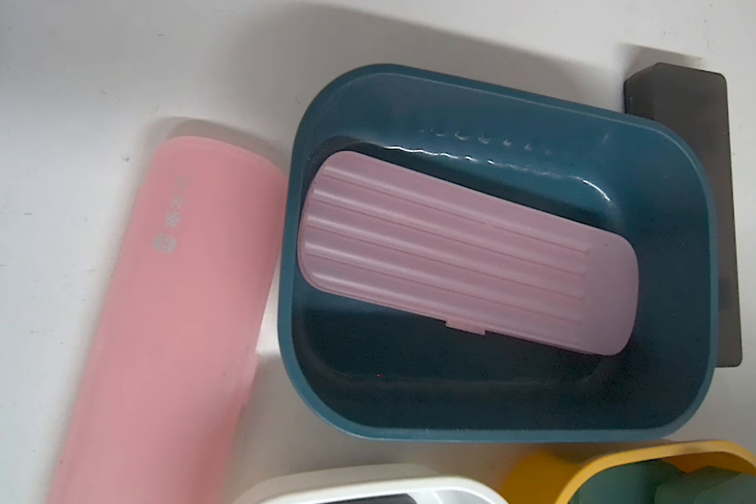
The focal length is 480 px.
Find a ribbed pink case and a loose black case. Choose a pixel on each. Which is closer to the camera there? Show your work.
Ribbed pink case: at (467, 259), depth ~ 27.0 cm
Loose black case: at (689, 102), depth ~ 33.8 cm
Depths: 27.0 < 33.8
Closer: ribbed pink case
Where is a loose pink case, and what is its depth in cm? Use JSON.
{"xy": [159, 349], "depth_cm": 24.1}
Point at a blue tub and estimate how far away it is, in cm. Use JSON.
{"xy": [667, 216], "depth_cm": 29.7}
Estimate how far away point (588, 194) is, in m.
0.329
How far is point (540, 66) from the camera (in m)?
0.337
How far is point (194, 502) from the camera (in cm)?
24.0
